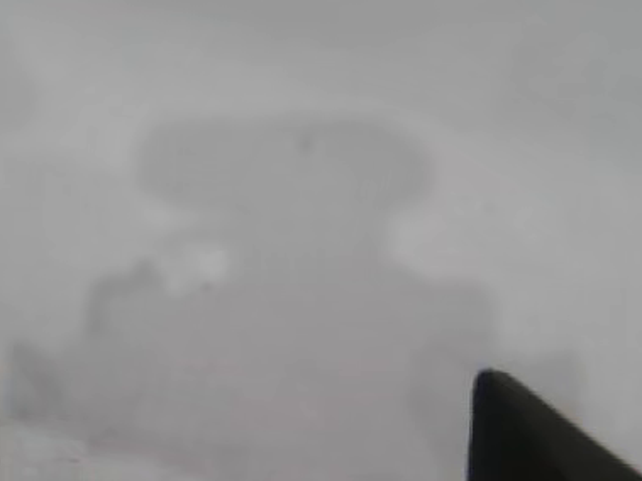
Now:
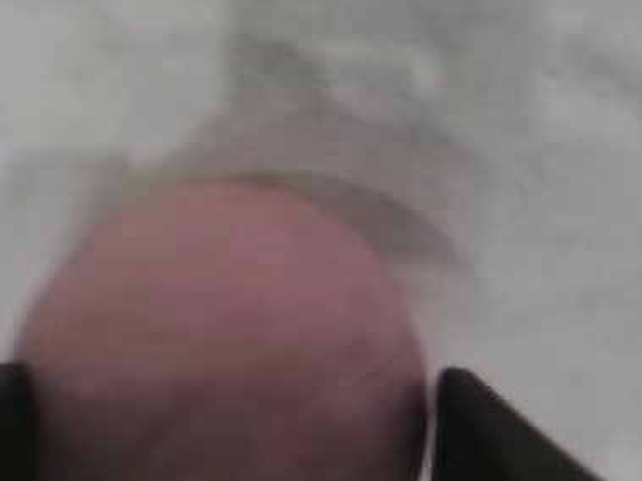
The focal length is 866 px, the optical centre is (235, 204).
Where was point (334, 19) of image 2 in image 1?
[122, 473]
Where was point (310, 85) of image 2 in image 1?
out of view
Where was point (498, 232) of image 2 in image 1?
out of view
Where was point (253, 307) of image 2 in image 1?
out of view
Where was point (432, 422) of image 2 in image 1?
on the gripper
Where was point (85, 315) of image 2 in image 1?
out of view
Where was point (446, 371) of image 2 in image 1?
on the gripper
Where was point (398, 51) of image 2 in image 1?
out of view
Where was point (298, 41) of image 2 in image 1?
out of view
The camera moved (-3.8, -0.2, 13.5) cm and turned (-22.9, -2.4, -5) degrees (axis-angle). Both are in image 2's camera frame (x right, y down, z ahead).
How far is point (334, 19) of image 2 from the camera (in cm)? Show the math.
In image 1: (122, 473)
Lens distortion: small
Without the rotation = (122, 473) rotated by (22.9, 2.4, 5) degrees = (156, 110)
Shift in x = 156 - 334 = -178 px
Pixels from centre = 156 - 235 = -79 px
Depth = (focal length * move right - pixels from centre * move ahead) / shift = (866 * (-3.8) - (-79) * 13.5) / (-178) = (-3290.8 - (-1066.5)) / (-178) = -2224.3 / (-178) = 12.5 cm
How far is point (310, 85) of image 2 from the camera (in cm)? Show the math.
In image 1: out of view, so can't triangulate
Depth by eye: about 12.8 cm
